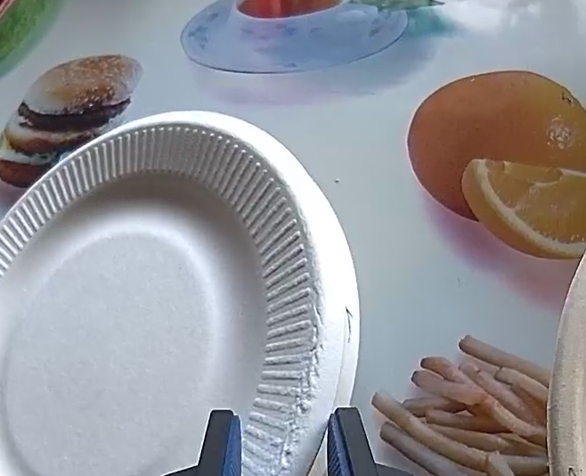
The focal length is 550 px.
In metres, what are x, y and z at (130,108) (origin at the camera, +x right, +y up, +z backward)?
(-0.076, 0.062, -0.246)

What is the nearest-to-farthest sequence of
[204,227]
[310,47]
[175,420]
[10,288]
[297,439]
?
[297,439], [175,420], [204,227], [10,288], [310,47]

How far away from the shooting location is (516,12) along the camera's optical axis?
0.651 feet

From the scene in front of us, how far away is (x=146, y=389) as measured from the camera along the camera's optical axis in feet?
0.525

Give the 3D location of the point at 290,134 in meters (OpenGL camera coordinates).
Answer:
(-0.001, 0.039, -0.206)

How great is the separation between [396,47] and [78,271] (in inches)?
5.90

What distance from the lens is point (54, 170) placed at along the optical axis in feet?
0.653

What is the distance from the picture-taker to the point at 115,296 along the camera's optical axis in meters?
0.179

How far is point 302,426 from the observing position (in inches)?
4.80

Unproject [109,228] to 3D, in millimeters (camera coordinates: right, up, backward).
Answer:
(-66, 4, -192)

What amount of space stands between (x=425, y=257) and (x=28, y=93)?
0.247m

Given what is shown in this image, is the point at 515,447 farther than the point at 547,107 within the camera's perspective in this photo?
No

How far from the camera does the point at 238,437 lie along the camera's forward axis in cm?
11.3

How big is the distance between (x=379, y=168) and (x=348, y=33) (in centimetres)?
7.1

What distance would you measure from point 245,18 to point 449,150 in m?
0.125

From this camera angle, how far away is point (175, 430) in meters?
0.150

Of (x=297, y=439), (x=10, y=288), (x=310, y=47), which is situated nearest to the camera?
(x=297, y=439)

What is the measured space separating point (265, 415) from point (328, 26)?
16.7 centimetres

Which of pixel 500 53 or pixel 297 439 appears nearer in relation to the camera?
pixel 297 439

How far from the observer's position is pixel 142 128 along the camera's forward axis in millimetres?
186

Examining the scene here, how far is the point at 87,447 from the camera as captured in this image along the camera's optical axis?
0.523 feet

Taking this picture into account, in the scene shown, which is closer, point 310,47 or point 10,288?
point 10,288

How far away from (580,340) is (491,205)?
0.074m
